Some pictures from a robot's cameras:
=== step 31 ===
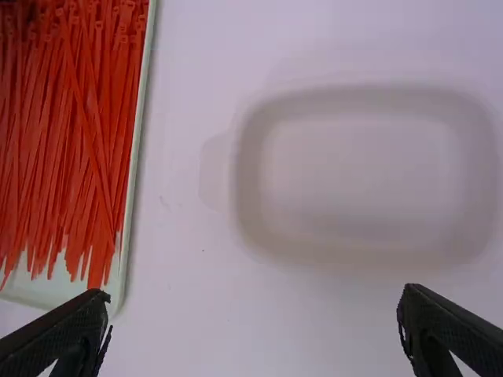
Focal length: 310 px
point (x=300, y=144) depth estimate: 0.268 meters
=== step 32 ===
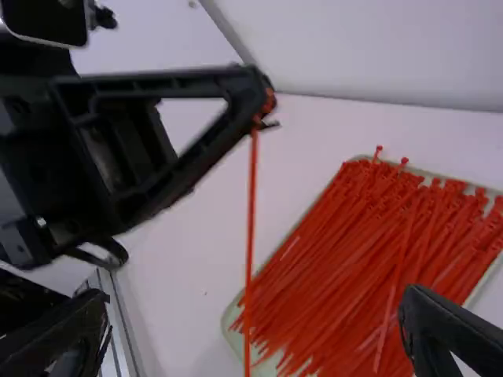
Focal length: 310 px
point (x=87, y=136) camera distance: 0.120 meters
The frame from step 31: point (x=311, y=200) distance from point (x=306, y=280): 0.068 meters
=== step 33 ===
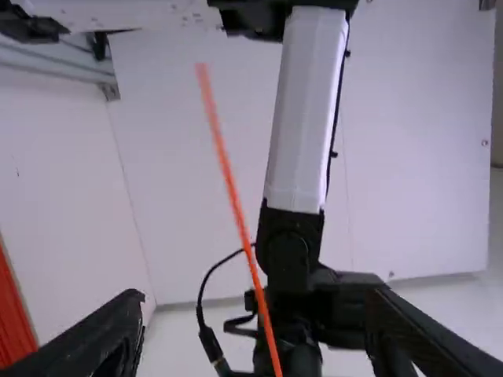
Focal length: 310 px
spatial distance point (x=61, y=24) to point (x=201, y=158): 0.525 meters
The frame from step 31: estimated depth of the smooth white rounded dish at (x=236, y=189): 0.248 meters
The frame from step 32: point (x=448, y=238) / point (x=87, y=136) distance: 0.391 meters
